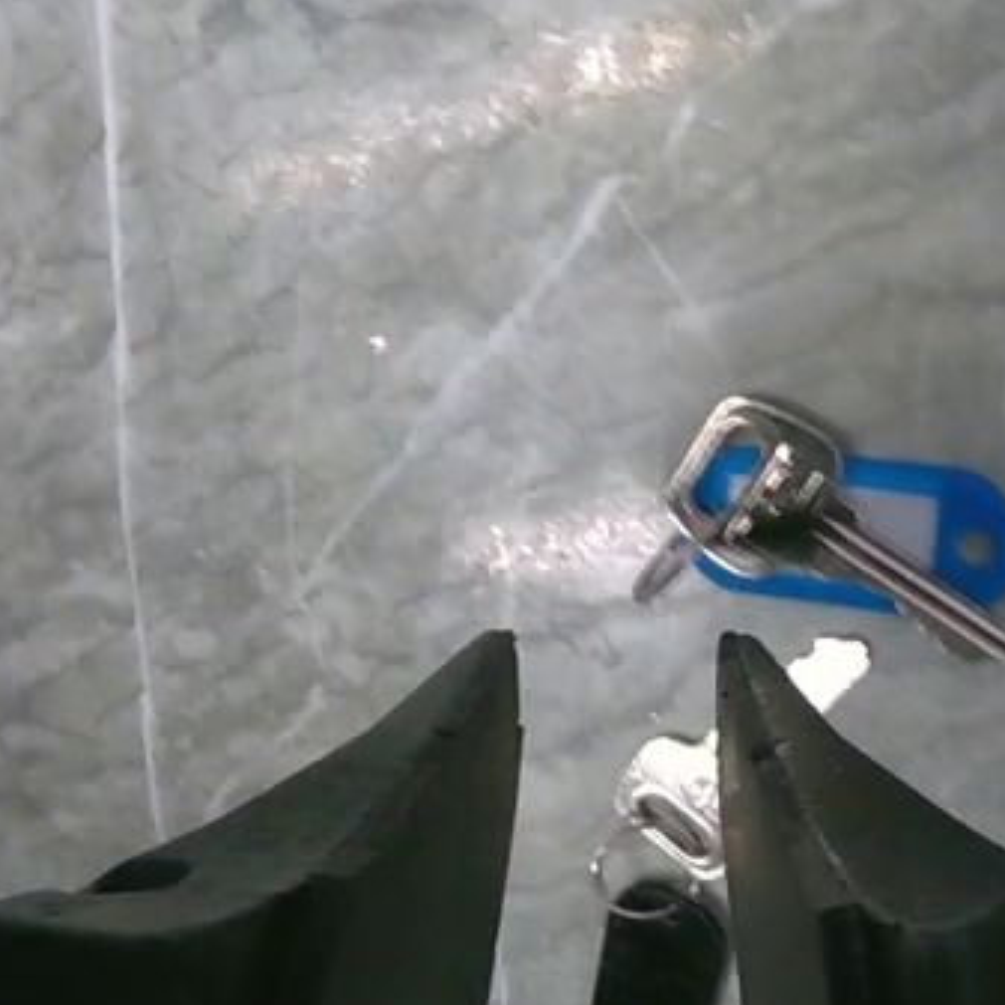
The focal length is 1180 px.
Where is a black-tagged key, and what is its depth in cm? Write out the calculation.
Position in the image: (663, 961)
Opposite edges: (596, 973), (716, 998)
Size in the image = sqrt((716 - 596)^2 + (998 - 973)^2) = 123 px
Physical size ≈ 2.2 cm
Depth = focal length * physical size / size in the image = 1180 * 2.2 / 123 = 21.1 cm
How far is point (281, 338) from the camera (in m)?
0.186
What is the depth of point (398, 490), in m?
0.190
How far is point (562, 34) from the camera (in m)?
0.156
